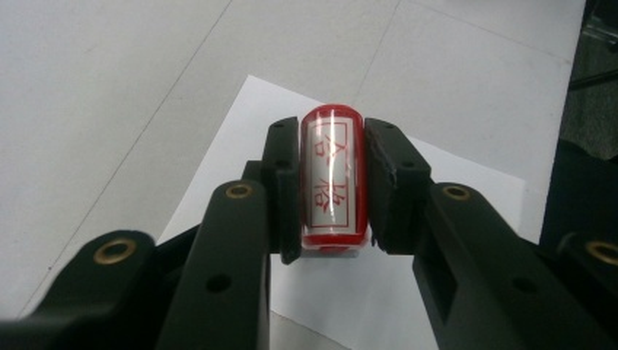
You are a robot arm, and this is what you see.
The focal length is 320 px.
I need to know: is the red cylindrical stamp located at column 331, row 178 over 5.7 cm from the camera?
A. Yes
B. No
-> A. Yes
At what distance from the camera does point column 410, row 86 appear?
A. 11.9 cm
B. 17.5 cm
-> B. 17.5 cm
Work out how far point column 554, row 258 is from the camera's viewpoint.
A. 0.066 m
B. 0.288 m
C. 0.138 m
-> A. 0.066 m
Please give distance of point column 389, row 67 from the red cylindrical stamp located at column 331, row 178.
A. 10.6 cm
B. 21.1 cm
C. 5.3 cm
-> A. 10.6 cm
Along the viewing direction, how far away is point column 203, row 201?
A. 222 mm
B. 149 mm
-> B. 149 mm
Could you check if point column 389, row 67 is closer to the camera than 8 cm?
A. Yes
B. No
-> B. No
